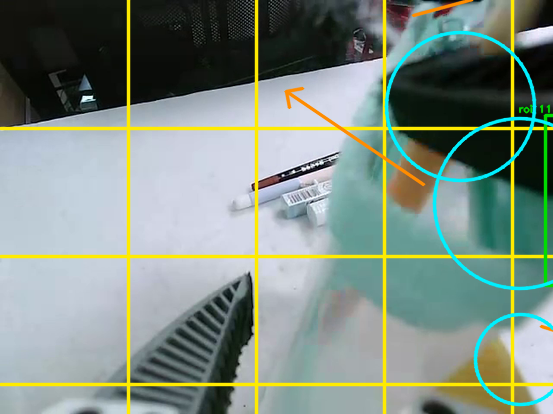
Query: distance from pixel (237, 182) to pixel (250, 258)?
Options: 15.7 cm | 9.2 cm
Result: 9.2 cm
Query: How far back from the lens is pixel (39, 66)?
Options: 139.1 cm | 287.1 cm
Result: 139.1 cm
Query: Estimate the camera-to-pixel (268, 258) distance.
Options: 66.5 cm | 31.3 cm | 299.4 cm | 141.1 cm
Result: 31.3 cm
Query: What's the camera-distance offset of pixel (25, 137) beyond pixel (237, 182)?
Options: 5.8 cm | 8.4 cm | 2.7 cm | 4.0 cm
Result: 5.8 cm
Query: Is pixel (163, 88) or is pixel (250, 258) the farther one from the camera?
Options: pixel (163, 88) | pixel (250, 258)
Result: pixel (163, 88)
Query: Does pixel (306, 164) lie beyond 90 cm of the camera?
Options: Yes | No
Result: No
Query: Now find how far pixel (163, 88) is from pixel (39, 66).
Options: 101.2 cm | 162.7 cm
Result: 101.2 cm
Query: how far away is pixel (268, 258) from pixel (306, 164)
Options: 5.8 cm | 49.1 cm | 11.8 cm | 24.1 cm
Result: 11.8 cm
